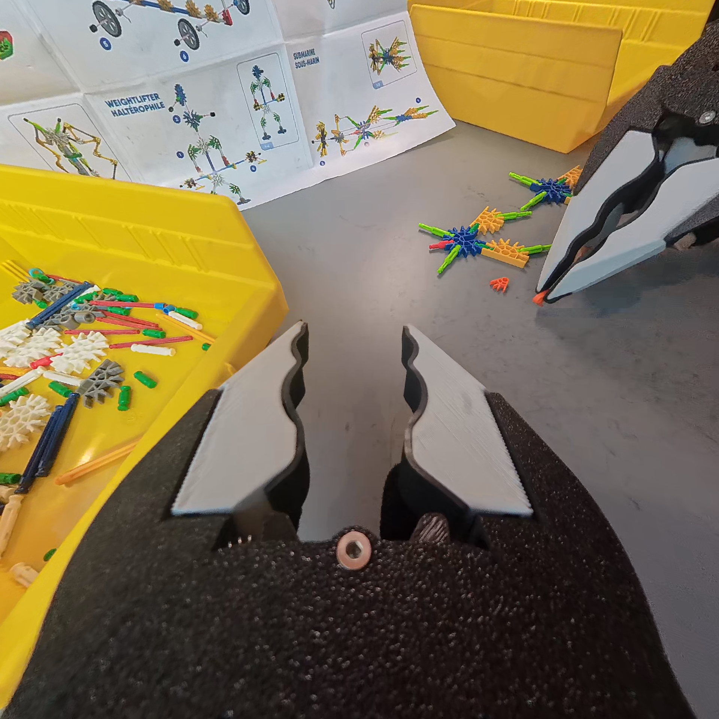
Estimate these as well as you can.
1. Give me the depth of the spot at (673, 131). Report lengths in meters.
0.175 meters
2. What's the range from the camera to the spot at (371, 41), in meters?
0.356 meters
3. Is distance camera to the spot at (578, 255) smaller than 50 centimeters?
yep
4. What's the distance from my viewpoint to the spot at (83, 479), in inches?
7.2 inches
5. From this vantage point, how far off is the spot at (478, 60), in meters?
0.351 meters
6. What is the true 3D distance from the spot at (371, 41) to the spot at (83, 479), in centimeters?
51.4 centimeters
